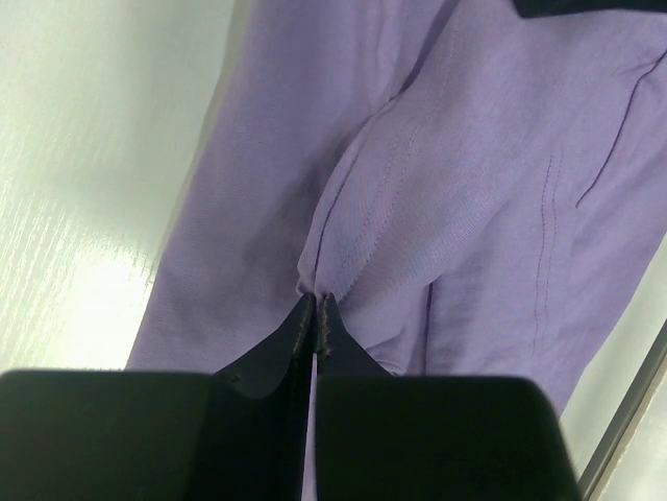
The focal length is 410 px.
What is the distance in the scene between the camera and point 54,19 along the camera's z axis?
12.8cm

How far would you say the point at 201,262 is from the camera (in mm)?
161

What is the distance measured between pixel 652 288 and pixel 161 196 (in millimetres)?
288

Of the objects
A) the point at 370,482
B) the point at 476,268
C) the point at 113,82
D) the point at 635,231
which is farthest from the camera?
the point at 635,231

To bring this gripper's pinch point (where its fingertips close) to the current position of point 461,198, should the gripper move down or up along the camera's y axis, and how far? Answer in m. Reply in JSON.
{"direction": "up", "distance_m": 0.035}

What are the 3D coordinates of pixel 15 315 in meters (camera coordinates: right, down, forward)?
(-0.115, 0.022, 0.146)

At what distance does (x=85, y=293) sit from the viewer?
15.2 cm

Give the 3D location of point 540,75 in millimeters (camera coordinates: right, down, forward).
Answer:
(71, -61, 139)

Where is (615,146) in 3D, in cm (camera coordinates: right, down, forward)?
(14.3, -5.4, 20.5)

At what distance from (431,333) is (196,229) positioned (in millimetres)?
121

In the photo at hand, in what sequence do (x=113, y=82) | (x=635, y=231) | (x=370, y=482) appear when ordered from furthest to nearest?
(x=635, y=231) → (x=113, y=82) → (x=370, y=482)

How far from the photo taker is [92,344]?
0.516 feet

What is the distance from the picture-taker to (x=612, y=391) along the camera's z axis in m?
0.269

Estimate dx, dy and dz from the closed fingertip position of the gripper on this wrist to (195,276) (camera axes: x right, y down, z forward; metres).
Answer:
(-0.049, -0.008, 0.012)

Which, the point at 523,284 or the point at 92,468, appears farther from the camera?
the point at 523,284

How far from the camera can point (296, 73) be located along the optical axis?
0.498ft

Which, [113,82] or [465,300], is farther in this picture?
[465,300]

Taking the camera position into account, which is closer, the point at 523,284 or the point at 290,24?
the point at 290,24

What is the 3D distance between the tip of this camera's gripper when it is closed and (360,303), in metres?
0.016

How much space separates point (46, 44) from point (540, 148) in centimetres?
16.8

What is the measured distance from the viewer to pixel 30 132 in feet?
0.439

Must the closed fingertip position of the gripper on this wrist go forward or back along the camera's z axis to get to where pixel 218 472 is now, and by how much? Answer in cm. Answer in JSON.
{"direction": "back", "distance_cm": 11.2}

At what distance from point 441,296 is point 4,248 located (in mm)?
177

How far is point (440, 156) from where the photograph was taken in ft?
0.457

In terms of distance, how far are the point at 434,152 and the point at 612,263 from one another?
15.7 centimetres

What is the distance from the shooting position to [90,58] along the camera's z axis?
0.439 ft

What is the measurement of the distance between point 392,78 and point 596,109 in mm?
113
